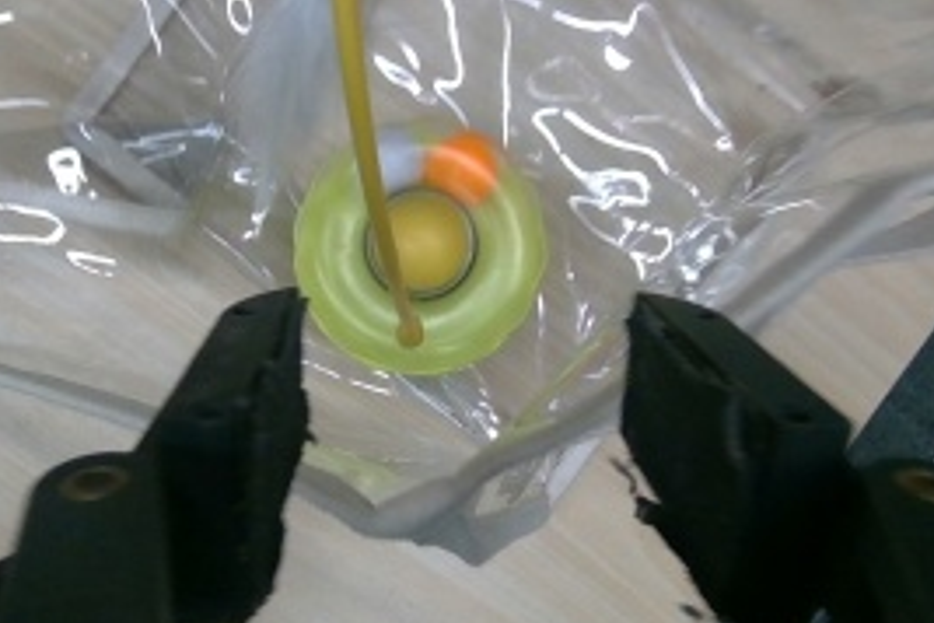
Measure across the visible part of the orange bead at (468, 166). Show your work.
True size ≈ 2.4 cm
Edges: (430, 148), (496, 180)
Apparent size = sqrt((496 - 430)^2 + (180 - 148)^2) = 73 px
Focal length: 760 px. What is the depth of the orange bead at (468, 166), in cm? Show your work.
Depth = focal length * true size / apparent size = 760 * 2.4 / 73 = 25.0 cm
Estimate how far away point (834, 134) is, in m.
0.32
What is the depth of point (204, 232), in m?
0.30
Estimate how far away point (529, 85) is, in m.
0.31
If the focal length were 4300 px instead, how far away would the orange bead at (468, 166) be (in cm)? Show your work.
Depth = focal length * true size / apparent size = 4300 * 2.4 / 73 = 141.4 cm
